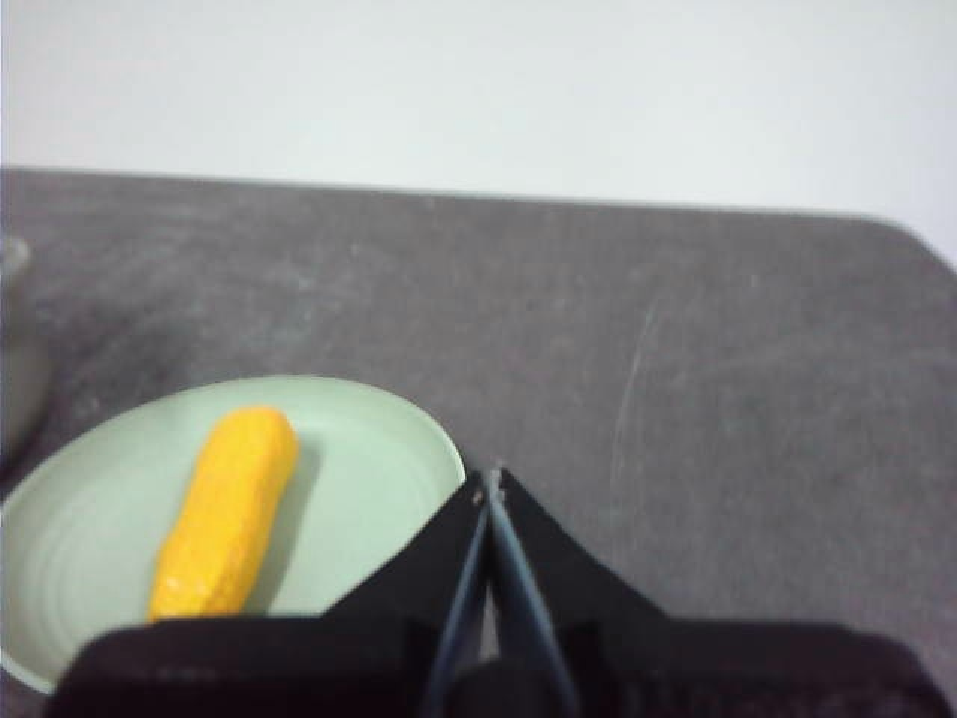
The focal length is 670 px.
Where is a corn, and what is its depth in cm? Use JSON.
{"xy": [214, 549], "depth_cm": 25.8}
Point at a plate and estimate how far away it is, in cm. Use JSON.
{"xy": [87, 522], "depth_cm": 31.0}
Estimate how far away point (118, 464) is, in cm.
33.7
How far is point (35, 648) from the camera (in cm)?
24.5
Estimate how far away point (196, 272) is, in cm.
57.2
